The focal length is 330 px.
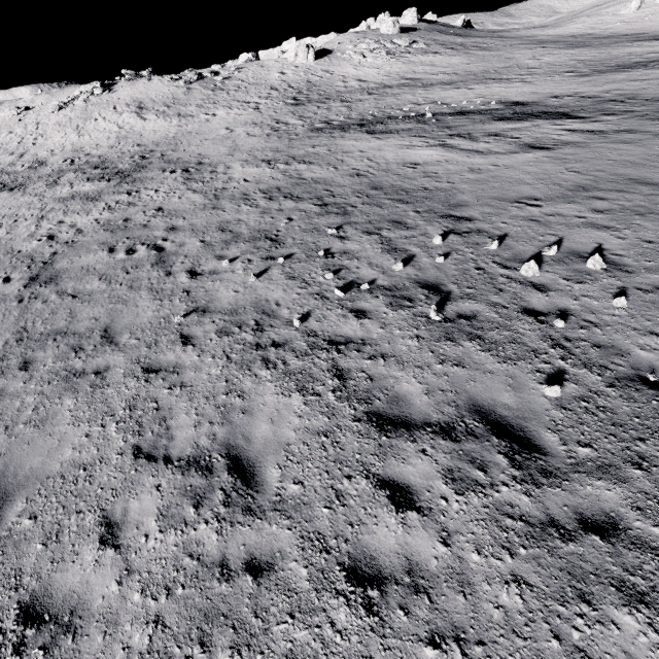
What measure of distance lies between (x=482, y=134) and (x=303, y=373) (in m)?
19.0

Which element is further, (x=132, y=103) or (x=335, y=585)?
(x=132, y=103)

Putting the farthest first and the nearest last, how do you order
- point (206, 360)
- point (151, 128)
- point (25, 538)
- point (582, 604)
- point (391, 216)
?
1. point (151, 128)
2. point (391, 216)
3. point (206, 360)
4. point (25, 538)
5. point (582, 604)

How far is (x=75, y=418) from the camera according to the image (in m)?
6.47

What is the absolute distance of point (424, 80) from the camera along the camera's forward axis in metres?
36.6

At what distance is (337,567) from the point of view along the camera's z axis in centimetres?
397

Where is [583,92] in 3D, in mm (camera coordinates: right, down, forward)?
(17765, -16612, 23062)

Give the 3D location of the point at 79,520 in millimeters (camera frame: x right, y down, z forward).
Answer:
(-3706, 2835, 4891)

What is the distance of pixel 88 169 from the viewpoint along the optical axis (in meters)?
25.5

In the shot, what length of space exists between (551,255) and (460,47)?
58.8 metres

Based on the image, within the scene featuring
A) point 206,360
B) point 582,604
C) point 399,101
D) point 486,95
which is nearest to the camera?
point 582,604

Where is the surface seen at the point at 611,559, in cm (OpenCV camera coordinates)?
(312, 255, 365)

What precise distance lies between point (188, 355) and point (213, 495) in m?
3.47

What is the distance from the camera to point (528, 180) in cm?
1239

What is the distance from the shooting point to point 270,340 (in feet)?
24.3

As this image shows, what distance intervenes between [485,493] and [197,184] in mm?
19497

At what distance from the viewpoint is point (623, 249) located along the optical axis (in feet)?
26.7

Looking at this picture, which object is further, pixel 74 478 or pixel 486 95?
pixel 486 95

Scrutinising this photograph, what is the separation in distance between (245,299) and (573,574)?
8.01 meters

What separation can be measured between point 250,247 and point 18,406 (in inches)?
287

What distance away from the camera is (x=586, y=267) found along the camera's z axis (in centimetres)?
782

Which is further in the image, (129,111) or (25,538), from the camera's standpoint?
(129,111)

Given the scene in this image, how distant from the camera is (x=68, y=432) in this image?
20.4 feet
